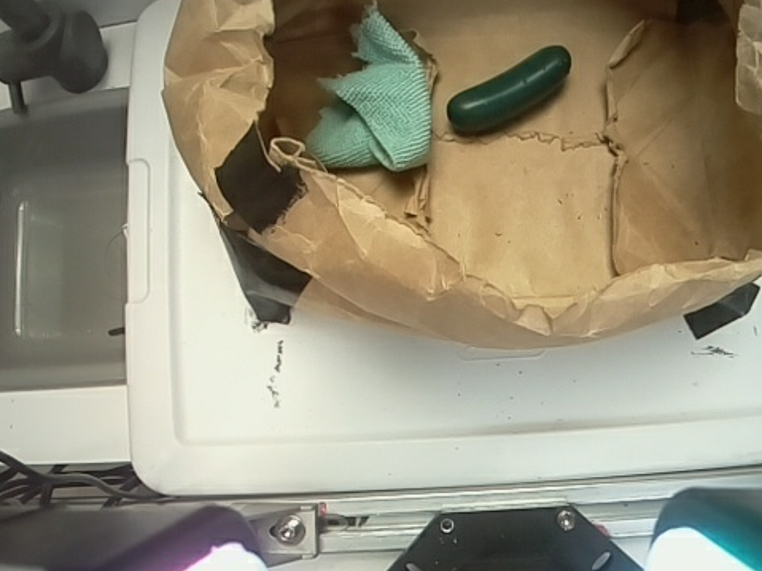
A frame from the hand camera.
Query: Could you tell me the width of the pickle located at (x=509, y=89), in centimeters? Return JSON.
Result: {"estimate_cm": 2.5}
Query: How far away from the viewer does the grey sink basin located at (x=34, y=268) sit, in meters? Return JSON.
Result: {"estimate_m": 0.301}
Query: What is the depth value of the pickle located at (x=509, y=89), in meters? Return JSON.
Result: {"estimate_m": 0.270}
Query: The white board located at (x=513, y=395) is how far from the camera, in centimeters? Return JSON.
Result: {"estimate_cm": 28.1}
